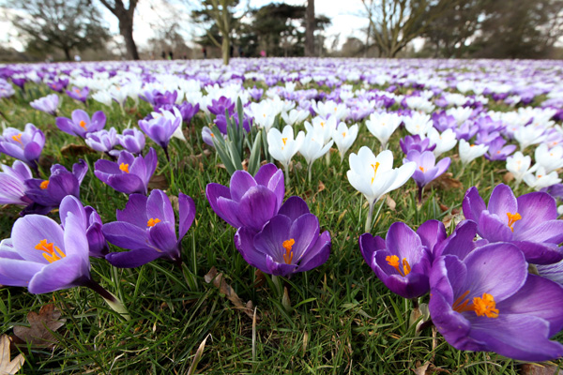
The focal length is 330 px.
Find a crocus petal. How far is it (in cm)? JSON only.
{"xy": [59, 276], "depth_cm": 16.9}
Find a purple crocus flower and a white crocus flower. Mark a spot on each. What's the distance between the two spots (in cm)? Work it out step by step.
Purple crocus flower: at (285, 241), depth: about 20.5 cm
White crocus flower: at (376, 175), depth: about 25.1 cm
Difference in the image plane: about 8.2 cm
Depth difference = 25.1 - 20.5 = 4.6 cm
Straight-line distance = sqrt(difference in the image plane^2 + depth difference^2) = sqrt(8.2^2 + 4.6^2) = 9.4 cm
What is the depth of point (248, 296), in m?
0.247
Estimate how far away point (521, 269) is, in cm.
16.4
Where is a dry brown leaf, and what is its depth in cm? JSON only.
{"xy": [40, 327], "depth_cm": 23.1}
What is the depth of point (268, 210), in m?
0.207
